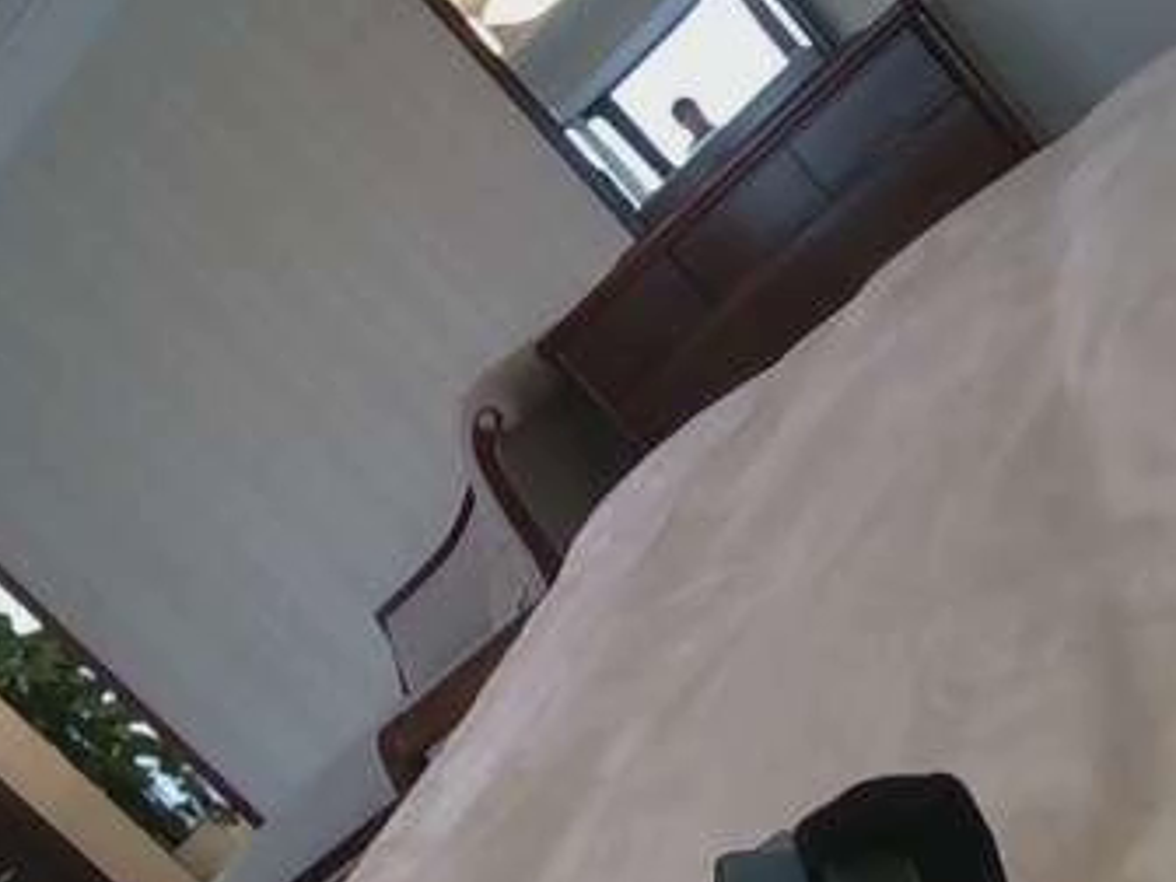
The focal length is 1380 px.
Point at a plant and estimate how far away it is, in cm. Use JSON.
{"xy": [29, 670], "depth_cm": 521.1}
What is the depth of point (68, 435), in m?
4.140
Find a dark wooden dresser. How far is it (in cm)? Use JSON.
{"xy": [901, 131], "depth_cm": 290.3}
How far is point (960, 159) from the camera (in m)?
2.905
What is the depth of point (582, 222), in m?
3.589
